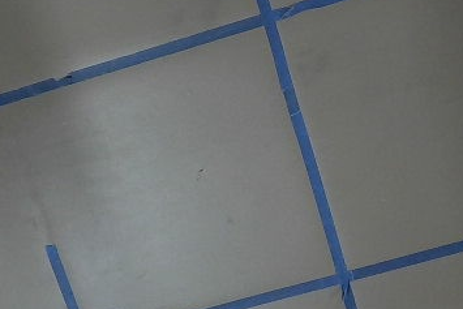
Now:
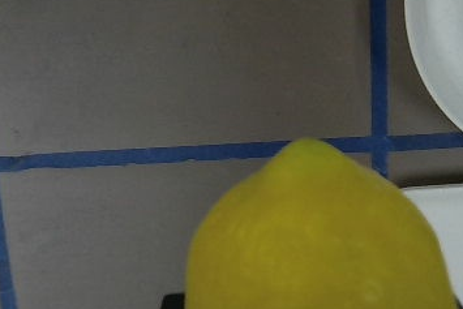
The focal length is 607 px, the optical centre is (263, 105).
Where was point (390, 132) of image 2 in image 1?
out of view
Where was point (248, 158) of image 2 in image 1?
out of view
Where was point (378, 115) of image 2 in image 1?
out of view
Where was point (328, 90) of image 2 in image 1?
out of view
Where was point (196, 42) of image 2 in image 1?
out of view
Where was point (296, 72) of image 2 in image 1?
out of view
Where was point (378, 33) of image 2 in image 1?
out of view
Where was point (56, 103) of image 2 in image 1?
out of view
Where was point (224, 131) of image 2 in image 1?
out of view
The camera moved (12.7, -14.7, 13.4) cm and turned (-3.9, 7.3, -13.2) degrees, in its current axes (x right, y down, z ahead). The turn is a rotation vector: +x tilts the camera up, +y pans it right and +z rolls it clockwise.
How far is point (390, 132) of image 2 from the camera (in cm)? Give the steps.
Same point in image 1: out of view, so can't triangulate
Estimated depth ≈ 36.7 cm
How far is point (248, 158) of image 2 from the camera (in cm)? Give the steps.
Same point in image 1: out of view, so can't triangulate
Estimated depth ≈ 36.7 cm
